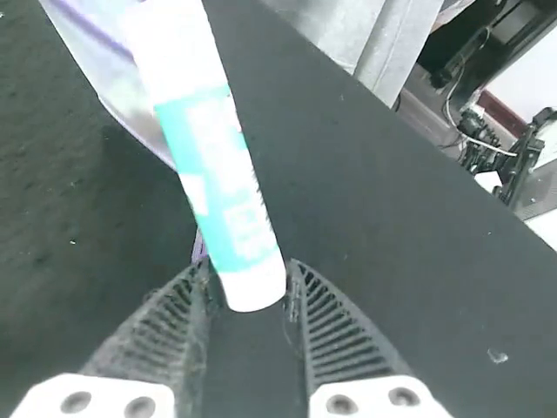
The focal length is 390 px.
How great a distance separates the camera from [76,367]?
28.9cm

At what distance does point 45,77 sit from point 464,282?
0.452 metres

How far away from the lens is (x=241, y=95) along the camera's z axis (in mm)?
422

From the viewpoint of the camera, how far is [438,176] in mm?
450

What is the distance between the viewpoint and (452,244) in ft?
1.378

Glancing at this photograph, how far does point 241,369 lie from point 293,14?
565mm

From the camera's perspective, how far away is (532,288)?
0.424 meters

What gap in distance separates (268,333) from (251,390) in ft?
0.150

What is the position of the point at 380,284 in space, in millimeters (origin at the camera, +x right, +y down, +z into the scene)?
(103, 77, 379)

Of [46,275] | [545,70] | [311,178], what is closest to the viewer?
[46,275]

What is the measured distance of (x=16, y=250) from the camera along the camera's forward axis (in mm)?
306

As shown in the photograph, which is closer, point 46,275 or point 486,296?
point 46,275

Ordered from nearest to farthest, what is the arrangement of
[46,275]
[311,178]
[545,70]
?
[46,275]
[311,178]
[545,70]

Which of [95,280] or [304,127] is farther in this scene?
[304,127]

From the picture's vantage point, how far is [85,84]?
1.231 ft

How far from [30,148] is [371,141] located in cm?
33.6

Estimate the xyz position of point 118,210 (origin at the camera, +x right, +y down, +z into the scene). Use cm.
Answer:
(-13.3, 0.5, 34.0)

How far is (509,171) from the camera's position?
1.184 m

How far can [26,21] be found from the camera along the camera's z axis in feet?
1.255

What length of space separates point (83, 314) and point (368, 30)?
582 millimetres

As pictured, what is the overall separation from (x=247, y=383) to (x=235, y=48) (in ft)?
1.124

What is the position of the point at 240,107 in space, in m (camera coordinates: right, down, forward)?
(-0.034, -0.102, 0.415)
